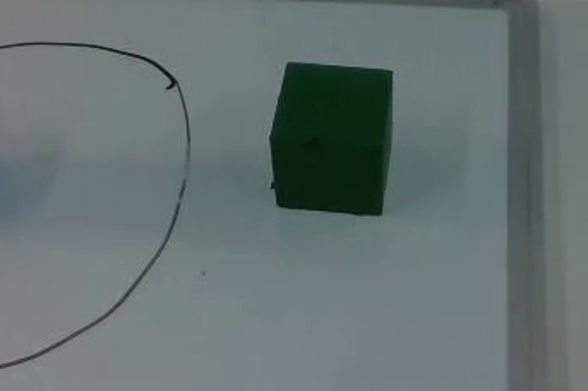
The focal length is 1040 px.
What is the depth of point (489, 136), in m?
0.518
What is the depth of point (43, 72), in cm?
55.8
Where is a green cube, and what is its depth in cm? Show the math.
Pixel: (331, 134)
Endpoints: (325, 209), (336, 65)
Span in the image = sqrt((336 - 325)^2 + (209 - 65)^2) = 144 px
Physical span ≈ 6.6 cm
Depth = focal length * physical span / span in the image = 1040 * 6.6 / 144 = 47.7 cm
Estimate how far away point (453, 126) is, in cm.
52.3
